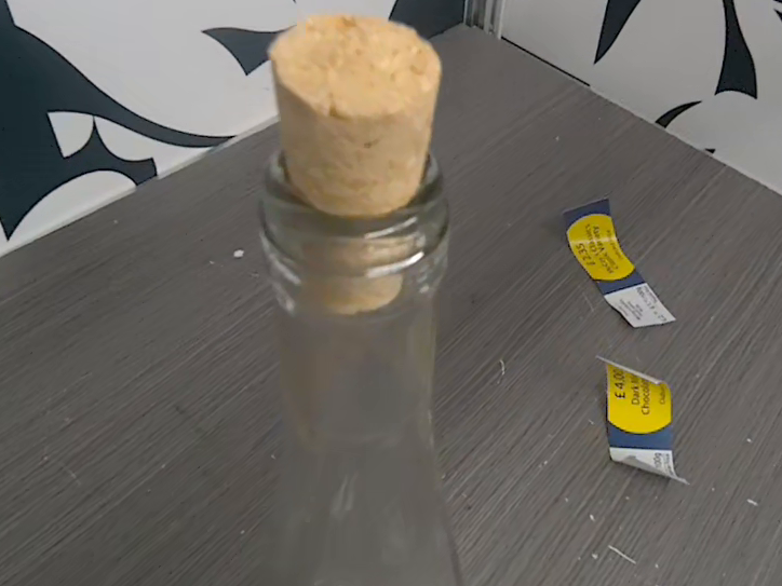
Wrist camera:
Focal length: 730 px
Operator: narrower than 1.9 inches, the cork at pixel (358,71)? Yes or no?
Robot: Yes.
